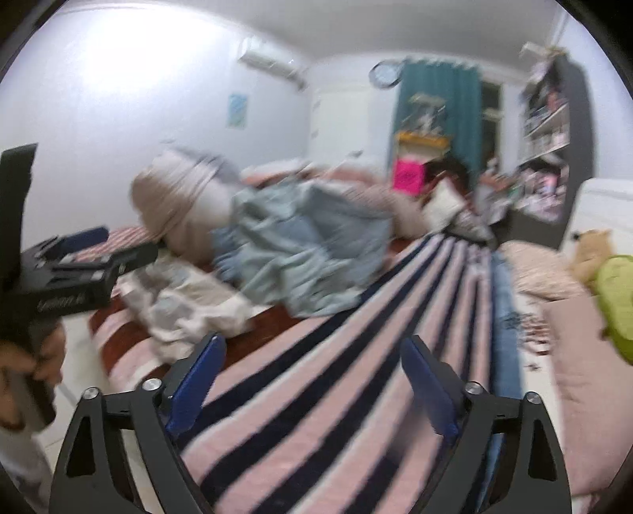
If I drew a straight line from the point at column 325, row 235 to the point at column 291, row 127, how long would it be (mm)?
3067
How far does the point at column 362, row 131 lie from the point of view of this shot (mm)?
2892
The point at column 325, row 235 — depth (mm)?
664
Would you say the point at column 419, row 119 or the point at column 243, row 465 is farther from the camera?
point at column 419, row 119
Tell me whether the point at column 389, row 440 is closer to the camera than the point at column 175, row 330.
Yes.
